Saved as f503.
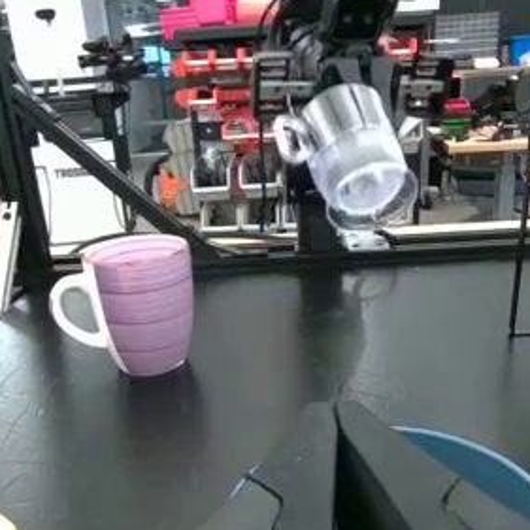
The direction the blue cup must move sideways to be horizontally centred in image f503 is left.
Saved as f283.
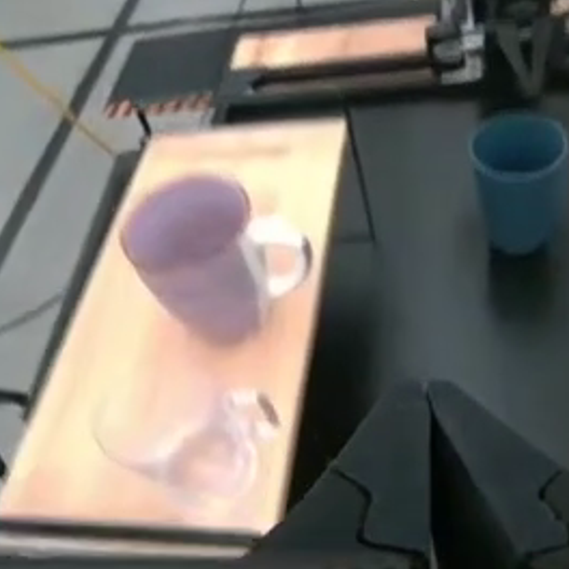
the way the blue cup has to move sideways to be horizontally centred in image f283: left.
